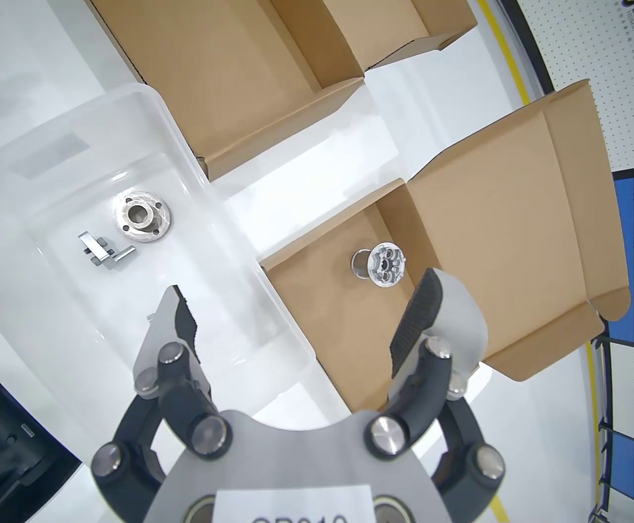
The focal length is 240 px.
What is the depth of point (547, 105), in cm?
26.0
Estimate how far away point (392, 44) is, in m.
0.315
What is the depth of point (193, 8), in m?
0.266
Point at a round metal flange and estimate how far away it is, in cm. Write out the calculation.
Position in the image: (141, 215)
Endpoints: (139, 191), (147, 242)
Size in the image = sqrt((147 - 139)^2 + (242 - 191)^2) = 52 px
Real size ≈ 5.7 cm
Distance from the camera = focal length * real size / size in the image = 240 * 5.7 / 52 = 26.3 cm
